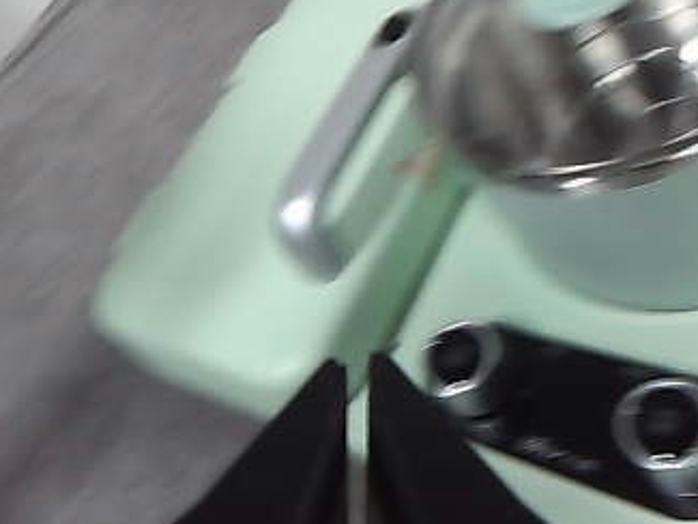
How far is the surface at 617,209 from where the picture was taken, in mm?

322

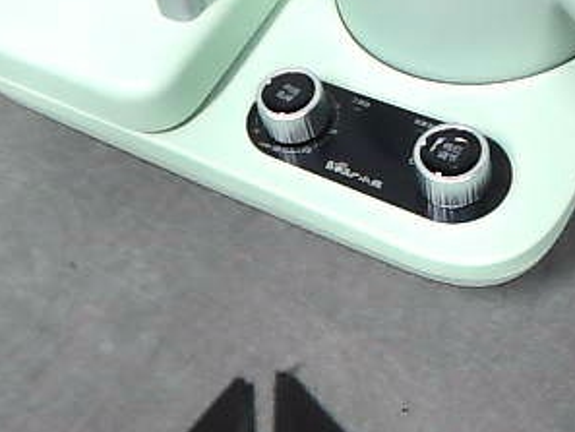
How far is the surface at 66,378 from where the picture was taken, in mm?

444

